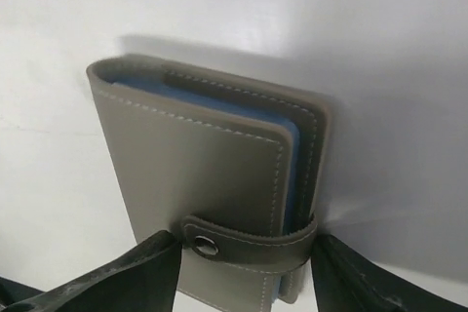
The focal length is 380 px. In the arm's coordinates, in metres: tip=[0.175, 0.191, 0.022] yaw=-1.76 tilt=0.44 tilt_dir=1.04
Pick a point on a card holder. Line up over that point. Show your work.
Card holder: at (216, 152)
Where the gripper would land: (245, 239)
Offset right in the image ≈ -0.006 m
Offset up in the image ≈ 0.045 m
Image right, in the arm's axes = (cos(yaw), sin(yaw)) = (cos(-1.76), sin(-1.76)) = (-0.188, -0.982)
Image up, in the arm's axes = (-sin(yaw), cos(yaw)) = (0.982, -0.188)
Move = offset right * image right + offset up * image up = -0.006 * (-0.188, -0.982) + 0.045 * (0.982, -0.188) = (0.045, -0.003) m
New position = tip + move = (0.175, 0.191) + (0.045, -0.003) = (0.220, 0.188) m
Distance to move = sqrt(0.045^2 + (-0.003)^2) = 0.045 m
Lined up already (within 0.02 m)? 0.045 >= 0.02, so no
